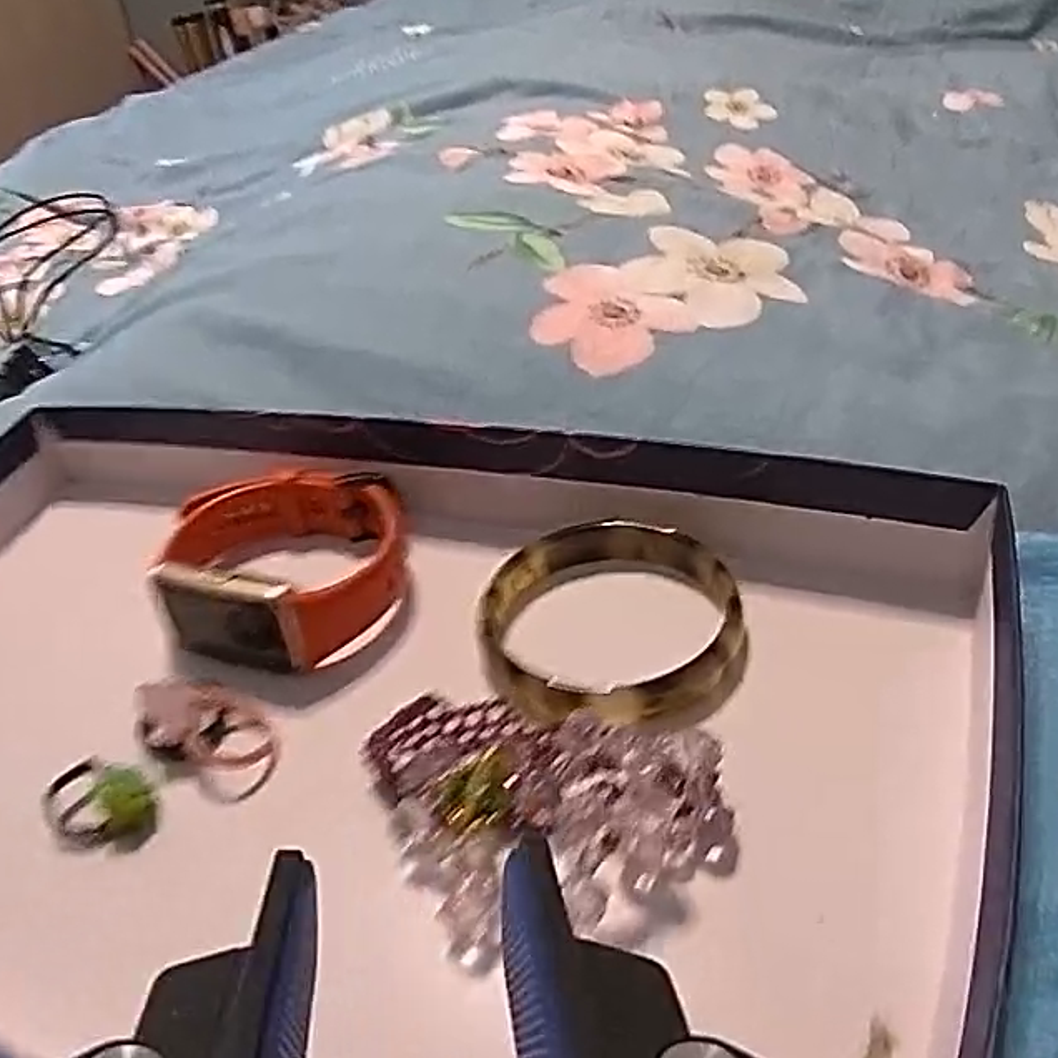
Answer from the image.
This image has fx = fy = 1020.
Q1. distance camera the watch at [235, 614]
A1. Approx. 24.3 centimeters

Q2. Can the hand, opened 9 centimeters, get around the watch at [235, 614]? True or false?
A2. True

